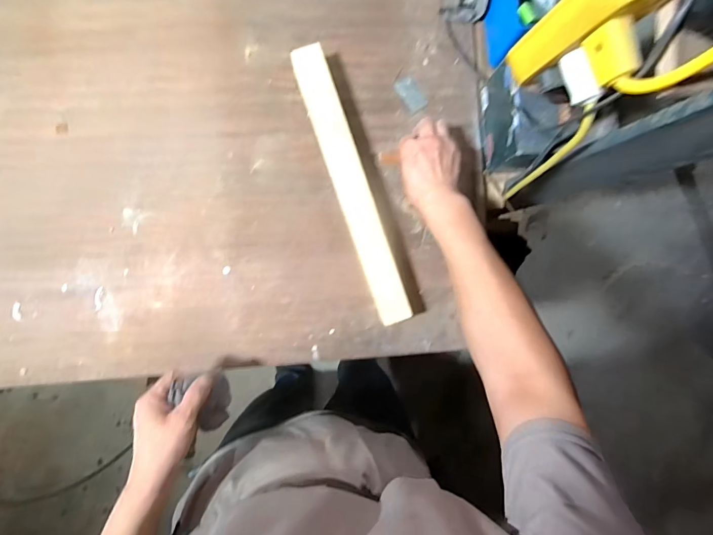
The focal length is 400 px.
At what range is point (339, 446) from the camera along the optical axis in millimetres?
532

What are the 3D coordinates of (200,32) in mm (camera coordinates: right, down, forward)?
(-226, -340, 585)

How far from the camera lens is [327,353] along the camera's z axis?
0.608 m

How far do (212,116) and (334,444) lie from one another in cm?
49.3

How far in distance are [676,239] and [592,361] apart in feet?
1.869

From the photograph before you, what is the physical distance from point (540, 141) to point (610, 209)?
1.262 m

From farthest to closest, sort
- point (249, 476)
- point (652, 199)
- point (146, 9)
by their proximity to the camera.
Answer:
point (652, 199)
point (146, 9)
point (249, 476)

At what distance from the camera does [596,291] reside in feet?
5.121

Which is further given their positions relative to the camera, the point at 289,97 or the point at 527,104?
the point at 289,97

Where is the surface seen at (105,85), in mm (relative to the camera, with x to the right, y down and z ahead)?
(-363, -262, 583)

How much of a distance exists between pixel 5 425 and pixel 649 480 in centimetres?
240.6

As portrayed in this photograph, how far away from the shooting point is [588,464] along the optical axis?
1.006ft

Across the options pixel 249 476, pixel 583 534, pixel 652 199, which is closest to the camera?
pixel 583 534

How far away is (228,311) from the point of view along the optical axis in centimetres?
59.0

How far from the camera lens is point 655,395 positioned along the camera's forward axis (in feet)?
5.195

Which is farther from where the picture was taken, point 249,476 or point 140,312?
point 140,312

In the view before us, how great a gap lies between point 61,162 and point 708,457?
2.255 meters

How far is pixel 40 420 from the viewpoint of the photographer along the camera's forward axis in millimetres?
1430

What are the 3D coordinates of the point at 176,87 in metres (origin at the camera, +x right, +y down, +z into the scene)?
(-0.261, -0.261, 0.587)

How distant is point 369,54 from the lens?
60.9 cm

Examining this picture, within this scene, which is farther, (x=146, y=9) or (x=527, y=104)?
(x=146, y=9)

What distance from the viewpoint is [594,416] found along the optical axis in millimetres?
1578

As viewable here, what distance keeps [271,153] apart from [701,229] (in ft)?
6.123
